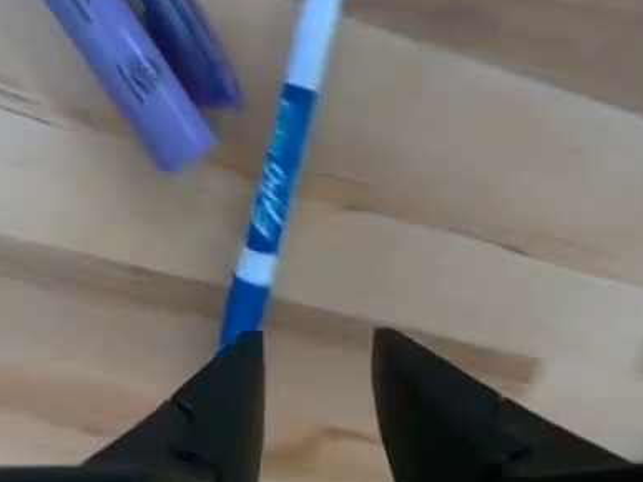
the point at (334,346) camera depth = 187 mm.
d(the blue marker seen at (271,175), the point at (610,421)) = 171 mm.
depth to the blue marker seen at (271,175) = 155 mm.
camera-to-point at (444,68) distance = 165 mm.
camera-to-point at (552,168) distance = 182 mm.
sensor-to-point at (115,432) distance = 181 mm.
